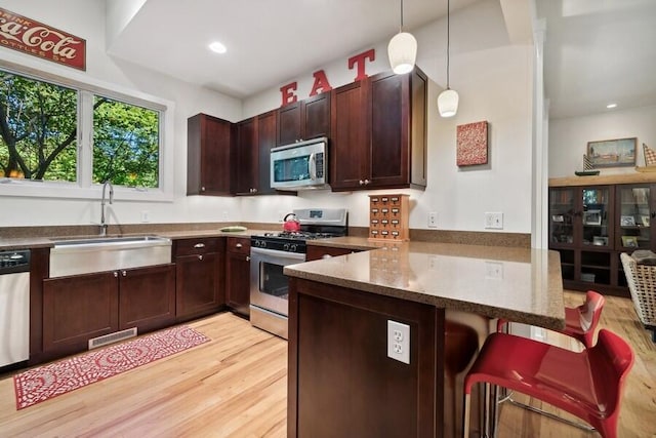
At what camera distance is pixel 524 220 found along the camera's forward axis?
208cm

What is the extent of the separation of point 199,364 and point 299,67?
307 centimetres

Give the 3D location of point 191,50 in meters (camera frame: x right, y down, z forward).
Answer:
(-1.38, -1.69, 2.96)

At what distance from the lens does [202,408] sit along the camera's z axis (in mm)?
1760

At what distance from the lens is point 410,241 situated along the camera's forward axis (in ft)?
8.25

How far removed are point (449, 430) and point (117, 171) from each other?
12.1 feet

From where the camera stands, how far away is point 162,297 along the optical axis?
2861mm

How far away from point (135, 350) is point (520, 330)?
3.08 meters

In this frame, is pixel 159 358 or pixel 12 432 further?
pixel 159 358

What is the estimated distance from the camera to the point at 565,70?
3330 millimetres

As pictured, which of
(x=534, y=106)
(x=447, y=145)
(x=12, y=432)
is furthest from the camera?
(x=447, y=145)

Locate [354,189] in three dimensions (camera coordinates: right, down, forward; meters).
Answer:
(0.24, -0.27, 2.69)

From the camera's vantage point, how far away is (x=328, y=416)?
1150mm

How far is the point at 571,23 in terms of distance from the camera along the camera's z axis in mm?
2486

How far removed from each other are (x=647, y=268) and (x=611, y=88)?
2.48m

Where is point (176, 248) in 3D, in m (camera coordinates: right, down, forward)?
(-1.53, 0.30, 2.98)

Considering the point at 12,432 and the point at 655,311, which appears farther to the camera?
the point at 655,311

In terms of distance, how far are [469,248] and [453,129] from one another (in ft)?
3.28

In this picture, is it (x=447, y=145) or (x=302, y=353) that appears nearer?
(x=302, y=353)

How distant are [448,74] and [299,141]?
1483mm

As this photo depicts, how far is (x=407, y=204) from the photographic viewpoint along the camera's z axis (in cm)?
255

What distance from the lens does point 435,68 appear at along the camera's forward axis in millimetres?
2512

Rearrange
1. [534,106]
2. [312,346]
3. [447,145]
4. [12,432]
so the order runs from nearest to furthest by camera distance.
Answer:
[312,346] < [12,432] < [534,106] < [447,145]
